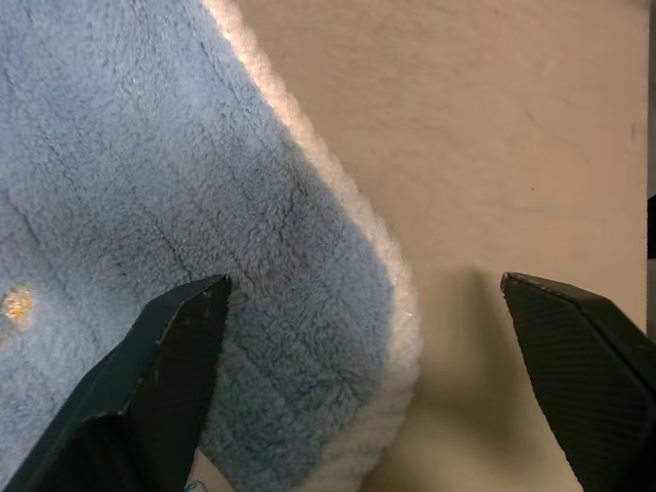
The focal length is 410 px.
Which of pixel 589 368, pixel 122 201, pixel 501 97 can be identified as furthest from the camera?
pixel 501 97

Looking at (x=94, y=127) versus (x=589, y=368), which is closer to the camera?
(x=589, y=368)

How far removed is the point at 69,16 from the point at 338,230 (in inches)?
3.67

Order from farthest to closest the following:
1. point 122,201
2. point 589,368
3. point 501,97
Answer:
point 501,97, point 122,201, point 589,368

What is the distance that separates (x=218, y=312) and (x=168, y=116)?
0.184 feet

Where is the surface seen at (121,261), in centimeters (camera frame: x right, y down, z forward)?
(-4.9, 0.3, 9.5)

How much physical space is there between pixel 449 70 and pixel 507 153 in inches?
1.32

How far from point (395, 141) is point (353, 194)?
24 mm

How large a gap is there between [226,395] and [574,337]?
0.233 feet

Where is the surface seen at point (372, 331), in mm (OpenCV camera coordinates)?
(11, 20, 97)

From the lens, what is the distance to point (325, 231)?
0.340ft

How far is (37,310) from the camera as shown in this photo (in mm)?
88

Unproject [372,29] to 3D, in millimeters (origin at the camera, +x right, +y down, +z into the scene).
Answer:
(15, -72, 132)

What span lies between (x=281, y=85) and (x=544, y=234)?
90 mm

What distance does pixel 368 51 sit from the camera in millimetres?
127

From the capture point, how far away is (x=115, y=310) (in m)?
0.091

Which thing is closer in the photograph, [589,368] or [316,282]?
[589,368]

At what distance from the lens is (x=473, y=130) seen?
5.06 inches

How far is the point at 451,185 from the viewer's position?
0.395 ft

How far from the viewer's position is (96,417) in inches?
2.19

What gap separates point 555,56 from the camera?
143mm

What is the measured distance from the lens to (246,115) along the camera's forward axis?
10.9 centimetres

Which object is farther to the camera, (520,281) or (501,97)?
(501,97)
